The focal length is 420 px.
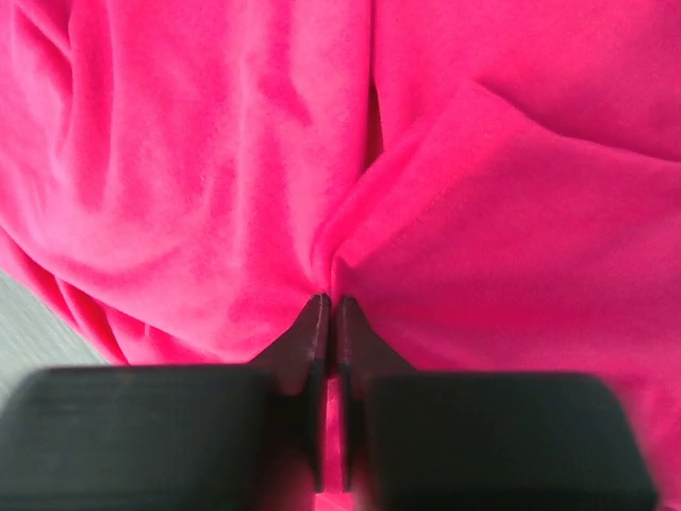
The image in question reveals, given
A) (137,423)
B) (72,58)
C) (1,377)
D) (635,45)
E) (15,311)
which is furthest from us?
(1,377)

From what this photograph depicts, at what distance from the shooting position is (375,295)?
0.140m

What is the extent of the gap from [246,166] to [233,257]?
0.034 metres

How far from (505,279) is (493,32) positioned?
7.4 centimetres

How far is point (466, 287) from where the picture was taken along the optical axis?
0.439 ft

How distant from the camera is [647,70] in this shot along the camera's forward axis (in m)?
0.112

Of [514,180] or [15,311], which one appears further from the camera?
[15,311]

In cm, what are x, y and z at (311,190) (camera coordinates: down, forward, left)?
(-2.2, 14.2, 1.1)

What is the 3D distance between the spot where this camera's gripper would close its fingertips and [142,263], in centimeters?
8.4

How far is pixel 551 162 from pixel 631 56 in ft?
0.110

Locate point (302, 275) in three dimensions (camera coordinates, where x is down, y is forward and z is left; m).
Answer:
(0.007, 0.150, 0.014)

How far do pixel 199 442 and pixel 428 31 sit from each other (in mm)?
132

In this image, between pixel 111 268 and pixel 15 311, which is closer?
pixel 111 268

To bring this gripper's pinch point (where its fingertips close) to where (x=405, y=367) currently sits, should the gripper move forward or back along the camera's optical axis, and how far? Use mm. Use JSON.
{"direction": "back", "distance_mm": 66}

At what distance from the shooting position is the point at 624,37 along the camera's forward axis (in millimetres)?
112

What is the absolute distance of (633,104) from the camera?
0.377ft

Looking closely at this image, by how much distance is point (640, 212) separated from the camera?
4.66 inches

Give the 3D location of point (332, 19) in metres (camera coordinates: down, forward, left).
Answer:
(-0.074, 0.130, 0.003)

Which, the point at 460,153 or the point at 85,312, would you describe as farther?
the point at 85,312

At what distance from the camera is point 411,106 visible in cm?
13.2

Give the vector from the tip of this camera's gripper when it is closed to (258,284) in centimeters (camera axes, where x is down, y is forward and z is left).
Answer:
(-0.7, 0.3, 2.8)

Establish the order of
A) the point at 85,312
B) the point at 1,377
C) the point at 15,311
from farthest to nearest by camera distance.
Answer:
the point at 1,377, the point at 15,311, the point at 85,312

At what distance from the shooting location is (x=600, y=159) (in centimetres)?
11.7

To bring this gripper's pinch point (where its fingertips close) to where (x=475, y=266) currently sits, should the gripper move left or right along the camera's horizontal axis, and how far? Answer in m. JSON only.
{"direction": "right", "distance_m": 0.045}

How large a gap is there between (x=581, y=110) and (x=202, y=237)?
0.134 metres

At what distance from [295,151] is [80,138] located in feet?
0.304

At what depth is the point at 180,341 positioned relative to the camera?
17.8 cm
